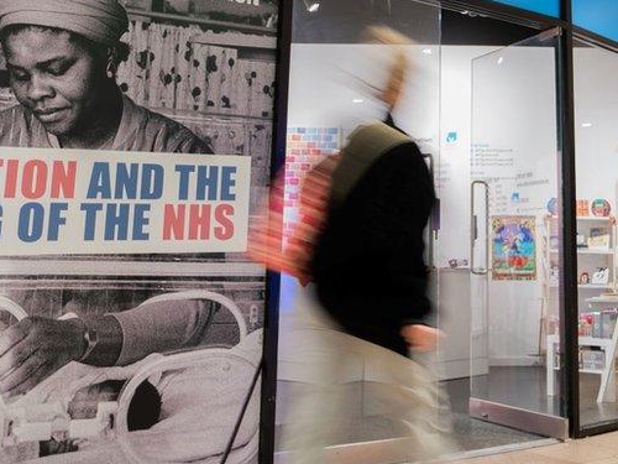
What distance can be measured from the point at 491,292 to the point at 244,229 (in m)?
3.18

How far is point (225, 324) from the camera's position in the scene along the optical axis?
100 inches

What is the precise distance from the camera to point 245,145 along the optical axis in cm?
262

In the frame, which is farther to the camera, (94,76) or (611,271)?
(611,271)

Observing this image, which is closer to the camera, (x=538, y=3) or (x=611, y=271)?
(x=538, y=3)

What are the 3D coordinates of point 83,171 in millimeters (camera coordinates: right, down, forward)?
(-920, -247, 2298)

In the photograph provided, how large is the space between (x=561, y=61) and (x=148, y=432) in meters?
3.28

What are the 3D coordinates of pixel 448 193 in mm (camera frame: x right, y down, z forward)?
(1257, -363, 5462)

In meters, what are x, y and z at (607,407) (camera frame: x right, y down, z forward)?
(2.11, 1.23, 4.45)

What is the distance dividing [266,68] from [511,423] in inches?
111

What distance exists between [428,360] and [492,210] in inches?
149

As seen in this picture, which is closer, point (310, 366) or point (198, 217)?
point (310, 366)

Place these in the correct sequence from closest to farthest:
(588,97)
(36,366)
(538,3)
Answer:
(36,366) → (538,3) → (588,97)

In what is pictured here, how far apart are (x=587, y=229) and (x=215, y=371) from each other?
410 cm

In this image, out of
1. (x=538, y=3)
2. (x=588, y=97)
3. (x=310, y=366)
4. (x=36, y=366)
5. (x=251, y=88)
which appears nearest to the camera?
(x=310, y=366)

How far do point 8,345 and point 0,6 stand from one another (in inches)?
52.0

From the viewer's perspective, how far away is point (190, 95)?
2.51 metres

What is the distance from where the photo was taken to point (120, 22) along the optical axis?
238 centimetres

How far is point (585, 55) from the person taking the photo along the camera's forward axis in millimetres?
4401

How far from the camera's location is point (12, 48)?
7.19ft

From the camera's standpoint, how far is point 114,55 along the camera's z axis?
237 centimetres

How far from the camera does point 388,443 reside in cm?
301

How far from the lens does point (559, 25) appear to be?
375 centimetres
